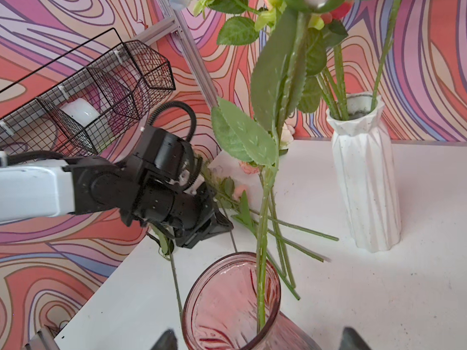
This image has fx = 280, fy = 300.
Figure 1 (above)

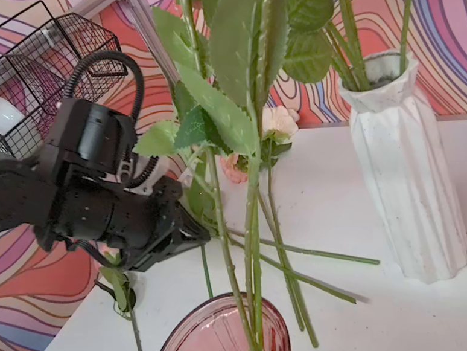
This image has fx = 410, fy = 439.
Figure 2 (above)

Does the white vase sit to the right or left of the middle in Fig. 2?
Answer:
Right.
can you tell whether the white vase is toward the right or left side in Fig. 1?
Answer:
Right.
